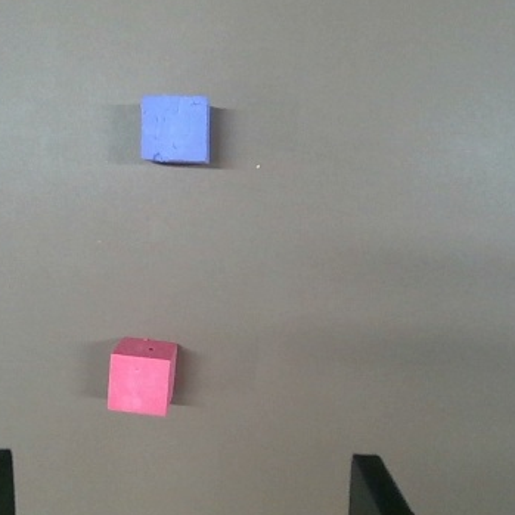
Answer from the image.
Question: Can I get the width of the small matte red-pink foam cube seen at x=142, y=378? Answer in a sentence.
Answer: For the small matte red-pink foam cube seen at x=142, y=378, the width is 2.7 inches.

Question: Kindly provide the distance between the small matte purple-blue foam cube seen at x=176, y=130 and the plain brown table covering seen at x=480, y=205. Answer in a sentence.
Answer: Taking depth into account, the small matte purple-blue foam cube seen at x=176, y=130 and the plain brown table covering seen at x=480, y=205 are 12.6 inches apart.

